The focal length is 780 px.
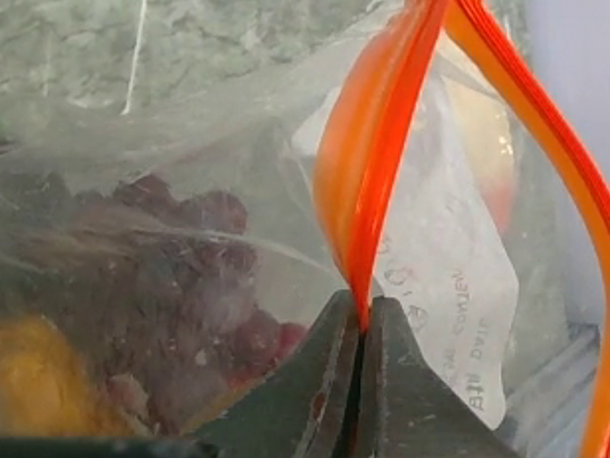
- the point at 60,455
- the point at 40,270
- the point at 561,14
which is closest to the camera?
the point at 60,455

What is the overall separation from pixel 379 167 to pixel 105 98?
10.29 inches

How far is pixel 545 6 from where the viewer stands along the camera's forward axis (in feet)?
2.35

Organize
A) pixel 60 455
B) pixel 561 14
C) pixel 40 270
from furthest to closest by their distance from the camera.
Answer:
pixel 561 14
pixel 40 270
pixel 60 455

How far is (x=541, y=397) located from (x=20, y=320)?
0.51m

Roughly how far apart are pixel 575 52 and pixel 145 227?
1.798 feet

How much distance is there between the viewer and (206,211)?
0.28 m

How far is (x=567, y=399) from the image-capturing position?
27.70 inches

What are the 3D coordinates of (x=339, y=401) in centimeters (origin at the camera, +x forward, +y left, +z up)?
(9.4, -0.4, -2.1)

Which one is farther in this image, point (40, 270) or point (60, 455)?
point (40, 270)

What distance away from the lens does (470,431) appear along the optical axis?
8.1 centimetres

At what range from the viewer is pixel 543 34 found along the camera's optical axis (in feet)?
2.37

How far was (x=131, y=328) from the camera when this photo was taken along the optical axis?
0.892 feet

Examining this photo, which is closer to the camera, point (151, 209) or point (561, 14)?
point (151, 209)

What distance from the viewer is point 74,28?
0.36 m

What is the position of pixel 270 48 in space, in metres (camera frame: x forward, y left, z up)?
(0.450, 0.019, 0.104)

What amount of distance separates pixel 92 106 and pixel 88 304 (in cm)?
12.2

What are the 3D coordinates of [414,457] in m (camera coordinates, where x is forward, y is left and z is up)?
(0.074, -0.011, -0.022)

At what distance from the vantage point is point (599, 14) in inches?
26.82

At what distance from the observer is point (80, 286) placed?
28.2 cm

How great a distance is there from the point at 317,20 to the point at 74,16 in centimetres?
16.5

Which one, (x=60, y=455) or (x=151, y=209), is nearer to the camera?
(x=60, y=455)
